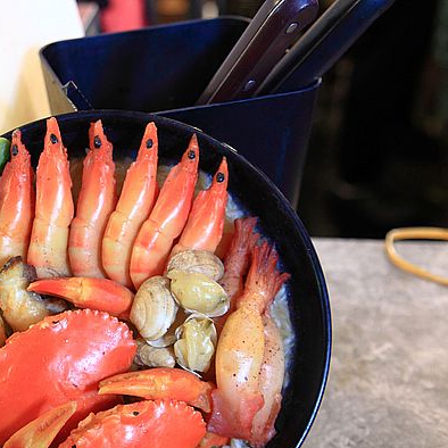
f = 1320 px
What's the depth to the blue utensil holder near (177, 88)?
793 millimetres
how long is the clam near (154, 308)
31 millimetres
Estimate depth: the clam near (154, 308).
629 millimetres
